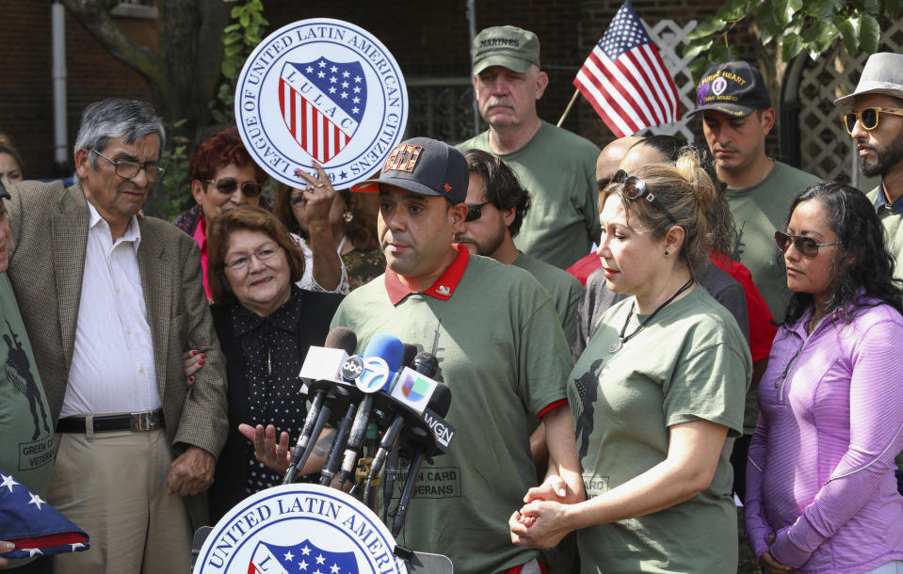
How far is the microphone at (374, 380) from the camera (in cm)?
226.8
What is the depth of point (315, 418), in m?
2.32
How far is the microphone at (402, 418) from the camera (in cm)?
232.0
